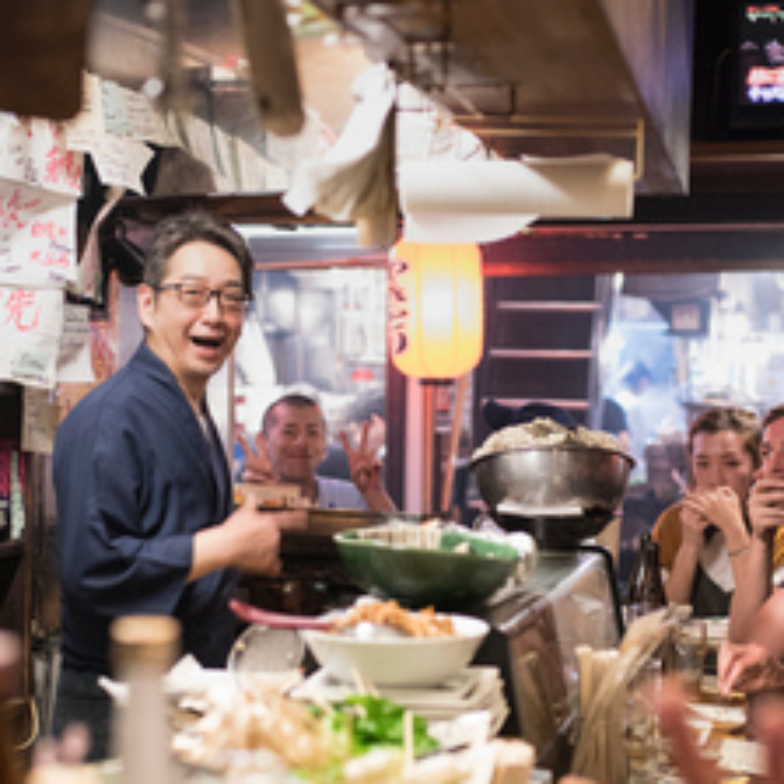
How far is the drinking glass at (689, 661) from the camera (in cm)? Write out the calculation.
Edges: (688, 618), (693, 695)
Actual size ≈ 23.0 cm
Size in the image = sqrt((693 - 688)^2 + (695 - 618)^2) = 77 px
Focal length ≈ 1320 px
Depth = focal length * actual size / size in the image = 1320 * 23.0 / 77 = 394.3 cm
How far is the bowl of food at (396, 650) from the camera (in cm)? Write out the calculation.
Edges: (309, 648), (489, 628)
Actual size ≈ 29.9 cm
Size in the image = sqrt((489 - 309)^2 + (648 - 628)^2) = 181 px
Depth = focal length * actual size / size in the image = 1320 * 29.9 / 181 = 218.1 cm
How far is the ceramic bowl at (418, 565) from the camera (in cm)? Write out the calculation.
Edges: (340, 558), (526, 558)
Actual size ≈ 35.0 cm
Size in the image = 526 - 340 = 186 px
Depth = focal length * actual size / size in the image = 1320 * 35.0 / 186 = 248.4 cm
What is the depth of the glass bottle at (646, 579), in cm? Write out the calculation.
Edges: (642, 534), (654, 612)
Actual size ≈ 28.1 cm
Size in the image = sqrt((654 - 642)^2 + (612 - 534)^2) = 79 px
Depth = focal length * actual size / size in the image = 1320 * 28.1 / 79 = 469.5 cm
